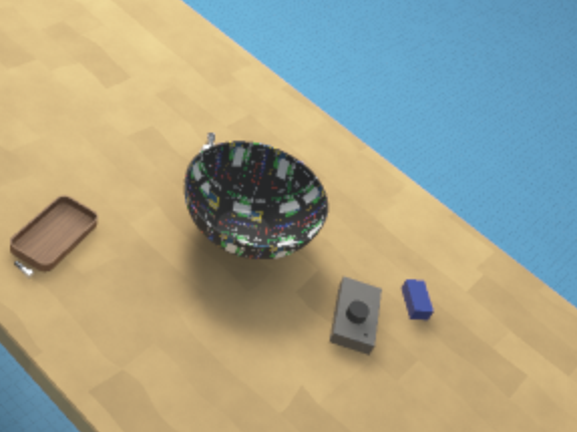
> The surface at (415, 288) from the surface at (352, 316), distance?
4.0 inches
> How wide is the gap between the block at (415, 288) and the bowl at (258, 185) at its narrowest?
4.6 inches
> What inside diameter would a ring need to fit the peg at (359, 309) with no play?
0.9 inches
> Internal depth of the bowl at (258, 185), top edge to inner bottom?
2.5 inches
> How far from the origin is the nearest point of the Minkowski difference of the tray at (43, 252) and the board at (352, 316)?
10.7 inches
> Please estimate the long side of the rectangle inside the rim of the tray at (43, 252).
3.5 inches
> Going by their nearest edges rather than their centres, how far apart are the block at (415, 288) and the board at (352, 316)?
1.3 inches
